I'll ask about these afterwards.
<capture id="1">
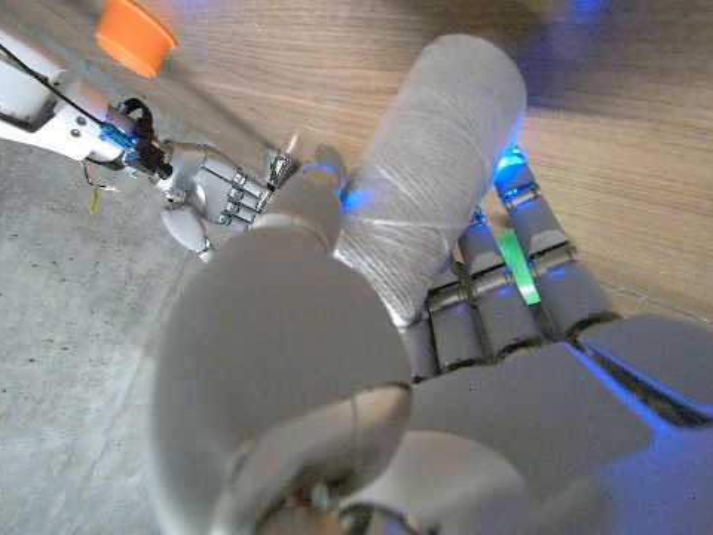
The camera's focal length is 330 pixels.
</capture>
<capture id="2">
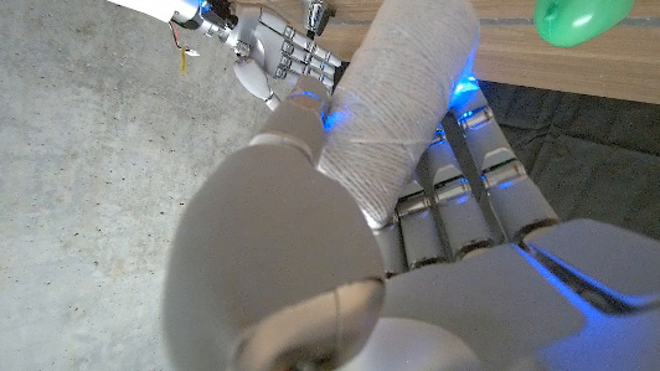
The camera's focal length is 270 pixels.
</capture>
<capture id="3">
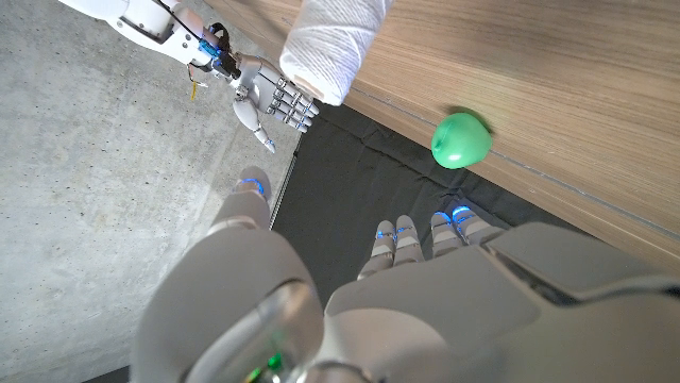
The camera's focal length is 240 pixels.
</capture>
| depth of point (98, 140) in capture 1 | 0.366 m |
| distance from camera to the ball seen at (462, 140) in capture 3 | 0.311 m |
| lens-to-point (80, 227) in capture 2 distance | 0.770 m |
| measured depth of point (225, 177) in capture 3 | 1.059 m |
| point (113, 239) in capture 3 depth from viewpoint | 0.873 m |
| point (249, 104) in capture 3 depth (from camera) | 0.507 m |
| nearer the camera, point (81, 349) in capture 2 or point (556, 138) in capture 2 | point (556, 138) in capture 2 |
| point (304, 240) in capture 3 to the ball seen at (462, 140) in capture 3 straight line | 0.982 m |
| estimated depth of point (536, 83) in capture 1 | 0.152 m |
